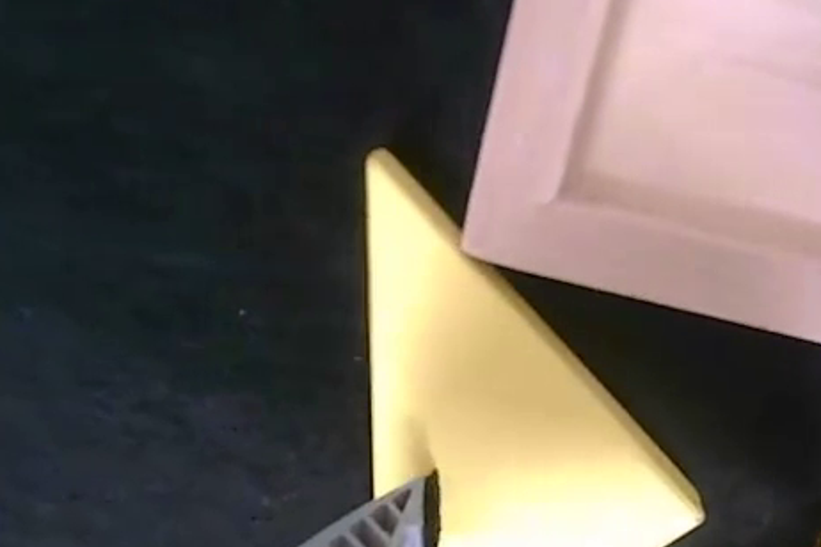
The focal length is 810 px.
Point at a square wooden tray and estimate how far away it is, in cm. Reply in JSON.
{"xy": [775, 192], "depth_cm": 10.5}
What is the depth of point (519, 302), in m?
0.115
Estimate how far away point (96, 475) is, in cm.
13.1
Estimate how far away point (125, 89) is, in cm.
10.6
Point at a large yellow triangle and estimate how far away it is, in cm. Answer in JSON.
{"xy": [505, 443], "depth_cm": 12.4}
